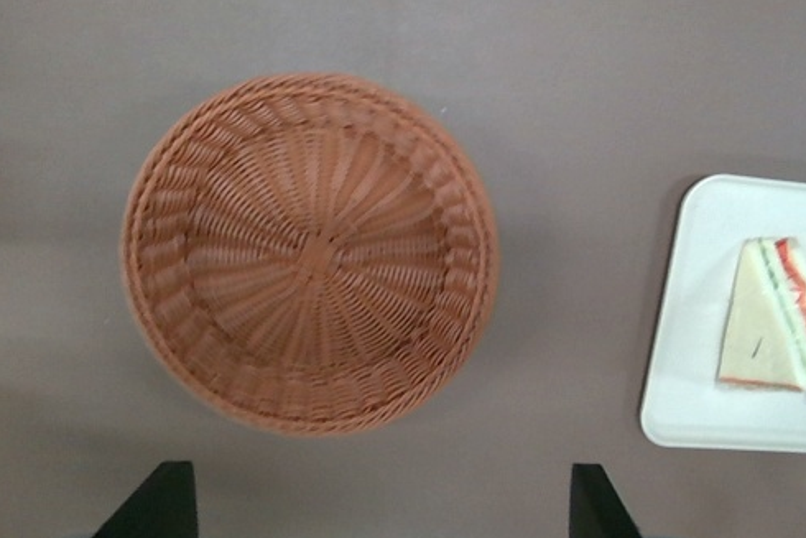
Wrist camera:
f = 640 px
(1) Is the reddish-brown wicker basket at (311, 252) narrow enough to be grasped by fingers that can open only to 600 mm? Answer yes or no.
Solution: Yes.
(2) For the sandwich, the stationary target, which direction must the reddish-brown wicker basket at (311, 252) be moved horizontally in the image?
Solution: right
